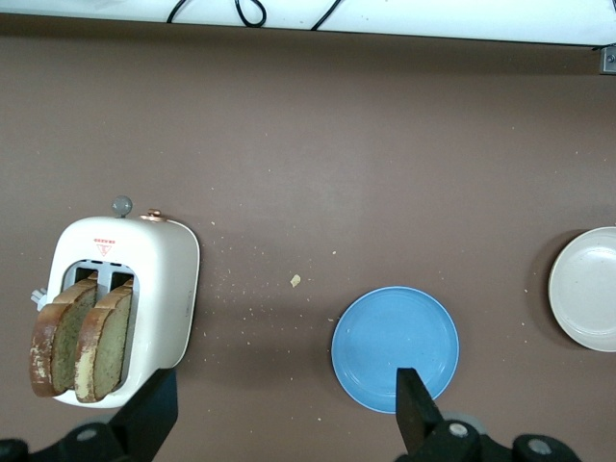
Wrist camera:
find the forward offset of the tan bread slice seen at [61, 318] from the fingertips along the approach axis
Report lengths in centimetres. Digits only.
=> 19.8
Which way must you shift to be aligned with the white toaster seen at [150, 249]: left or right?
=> left
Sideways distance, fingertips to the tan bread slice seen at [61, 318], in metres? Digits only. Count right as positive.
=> -0.237
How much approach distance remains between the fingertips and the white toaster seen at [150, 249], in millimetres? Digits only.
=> 266
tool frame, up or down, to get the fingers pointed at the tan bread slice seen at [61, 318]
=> down
